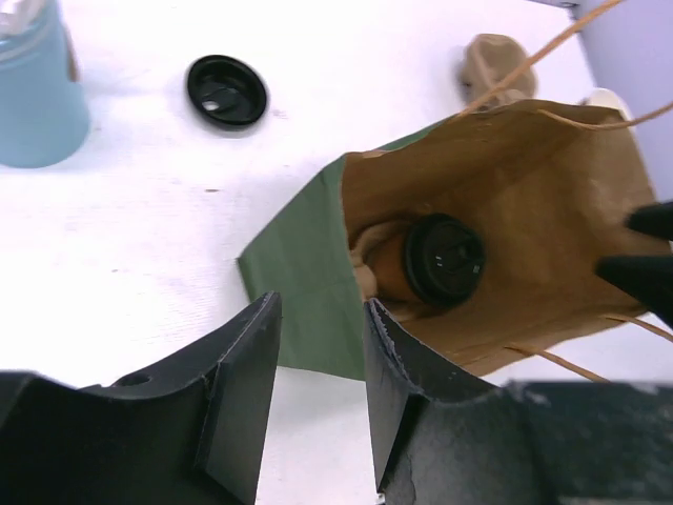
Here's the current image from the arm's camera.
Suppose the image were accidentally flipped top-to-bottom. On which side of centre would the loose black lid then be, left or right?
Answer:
Left
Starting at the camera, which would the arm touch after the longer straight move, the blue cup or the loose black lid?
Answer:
The loose black lid
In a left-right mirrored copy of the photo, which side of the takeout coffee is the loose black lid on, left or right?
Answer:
Right
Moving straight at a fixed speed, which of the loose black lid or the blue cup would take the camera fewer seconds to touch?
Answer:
The blue cup
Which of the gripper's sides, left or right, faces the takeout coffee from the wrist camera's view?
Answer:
Right
